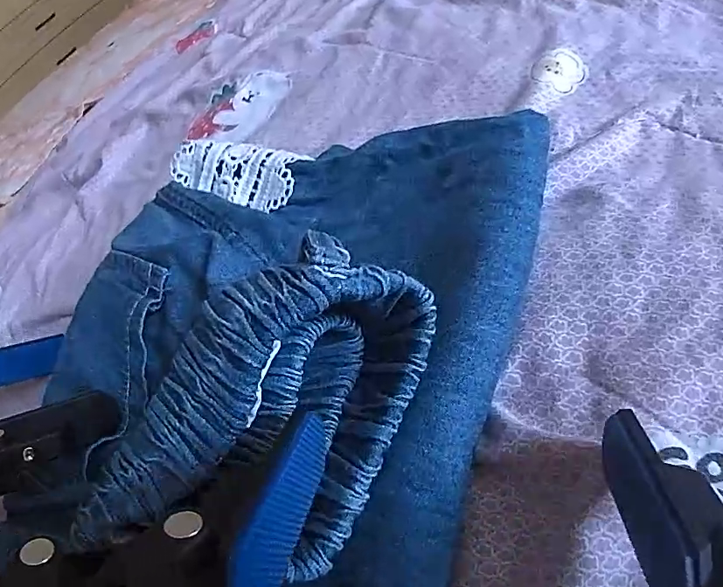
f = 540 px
Between point x=300, y=130 and point x=629, y=118, which is at greater depth? point x=300, y=130
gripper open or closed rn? It looks open, with its jaws spread apart.
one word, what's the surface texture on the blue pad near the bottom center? Ridged
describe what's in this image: A folded blue denim garment with a gathered elastic waistband and a piece of white lace lies on a purple patterned bedsheet, with black and blue gripper parts in the foreground.
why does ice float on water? Ice is less dense than liquid water because water expands as it freezes.
Give the depth of the gathered elastic waistband at x=293, y=340 relative to the camera. [centimetres] 14.1
